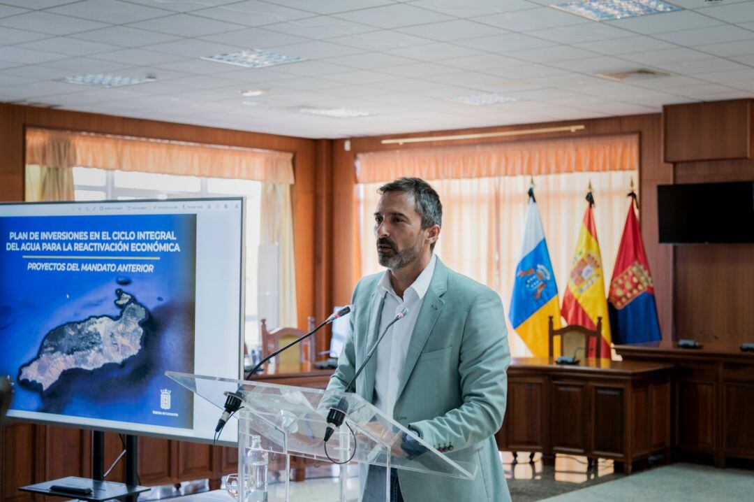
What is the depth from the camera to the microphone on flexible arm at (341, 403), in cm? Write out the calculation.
Edge pixels: (402, 308), (324, 442)
Physical size across the line of sight ≈ 37.3 cm
Size in the image = √((402 - 324)² + (442 - 308)²) = 155 px
Focal length ≈ 980 px
Depth = focal length · physical size / size in the image = 980 · 37.3 / 155 = 235.8 cm
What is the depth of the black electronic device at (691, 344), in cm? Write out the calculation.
Edge pixels: (677, 343), (702, 344)
Physical size across the line of sight ≈ 23.2 cm
Size in the image = √((702 - 677)² + (344 - 343)²) = 25 px
Depth = focal length · physical size / size in the image = 980 · 23.2 / 25 = 909.4 cm
